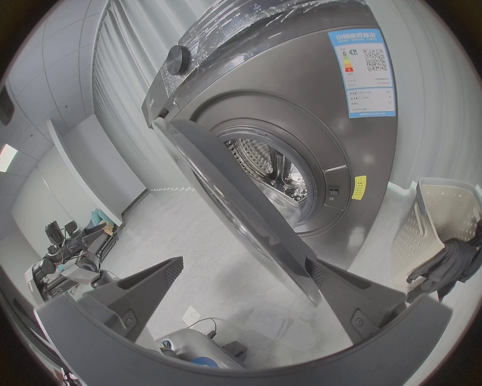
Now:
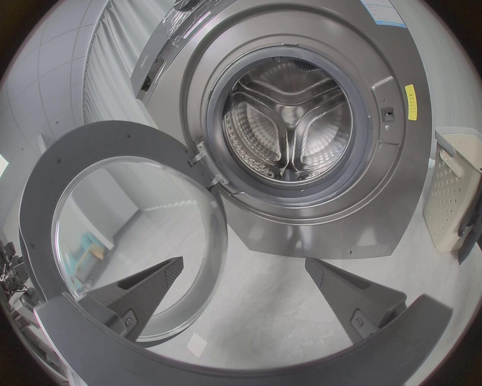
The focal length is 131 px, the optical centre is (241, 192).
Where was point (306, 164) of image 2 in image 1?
[292, 181]
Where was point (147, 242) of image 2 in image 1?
[155, 222]
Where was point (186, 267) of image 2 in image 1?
[189, 249]
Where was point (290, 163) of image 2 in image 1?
[279, 177]
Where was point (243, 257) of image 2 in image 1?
[234, 246]
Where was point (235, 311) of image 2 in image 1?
[222, 287]
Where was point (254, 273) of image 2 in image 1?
[240, 260]
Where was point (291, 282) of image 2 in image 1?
[265, 272]
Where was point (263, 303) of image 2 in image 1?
[243, 284]
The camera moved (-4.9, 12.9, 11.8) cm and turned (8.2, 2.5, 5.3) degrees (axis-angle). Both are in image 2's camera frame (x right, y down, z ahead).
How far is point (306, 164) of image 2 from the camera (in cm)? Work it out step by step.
In image 1: (292, 181)
Lens distortion: too large to triangulate
Estimated depth ≈ 50.3 cm
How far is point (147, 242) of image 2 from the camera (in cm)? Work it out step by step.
In image 1: (155, 222)
Lens distortion: too large to triangulate
Estimated depth ≈ 130.4 cm
